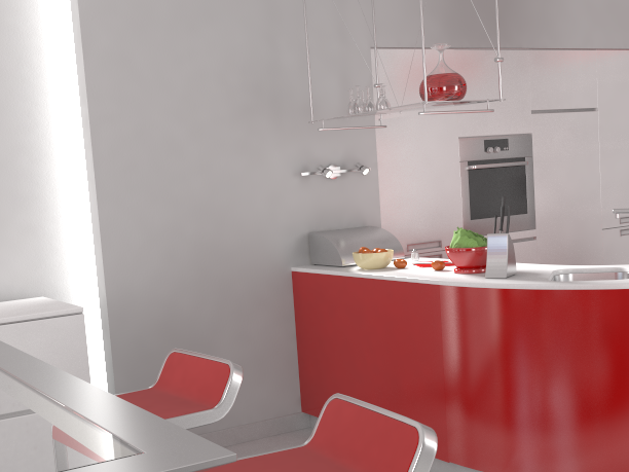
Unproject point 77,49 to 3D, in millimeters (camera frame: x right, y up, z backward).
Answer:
(-1117, 875, -4295)

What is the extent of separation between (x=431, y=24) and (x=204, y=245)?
6.27 ft

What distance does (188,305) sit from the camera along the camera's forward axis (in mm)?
4545

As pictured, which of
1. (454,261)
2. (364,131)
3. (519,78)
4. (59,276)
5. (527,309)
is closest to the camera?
(527,309)

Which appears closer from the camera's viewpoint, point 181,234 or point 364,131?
point 181,234

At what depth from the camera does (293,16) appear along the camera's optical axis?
4.85 m

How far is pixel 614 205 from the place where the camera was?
244 inches

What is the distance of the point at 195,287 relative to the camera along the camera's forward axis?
4563 millimetres

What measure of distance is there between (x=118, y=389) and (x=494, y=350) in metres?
1.83

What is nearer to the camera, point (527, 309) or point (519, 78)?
point (527, 309)

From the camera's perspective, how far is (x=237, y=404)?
4703 mm

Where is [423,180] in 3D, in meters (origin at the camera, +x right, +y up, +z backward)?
(0.63, 0.32, -5.34)

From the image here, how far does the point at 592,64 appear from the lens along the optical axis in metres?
6.06

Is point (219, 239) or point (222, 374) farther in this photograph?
point (219, 239)

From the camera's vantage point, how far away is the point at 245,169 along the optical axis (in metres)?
4.70

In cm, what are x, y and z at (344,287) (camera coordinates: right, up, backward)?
(15, -25, -445)

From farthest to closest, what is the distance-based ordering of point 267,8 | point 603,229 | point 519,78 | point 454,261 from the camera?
point 603,229
point 519,78
point 267,8
point 454,261

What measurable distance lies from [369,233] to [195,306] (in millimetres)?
1023

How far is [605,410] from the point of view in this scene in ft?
11.2

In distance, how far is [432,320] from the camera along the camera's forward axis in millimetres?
3912

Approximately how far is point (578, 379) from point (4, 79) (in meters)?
2.87

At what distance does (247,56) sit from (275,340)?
1.49 meters

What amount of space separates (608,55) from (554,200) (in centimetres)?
106
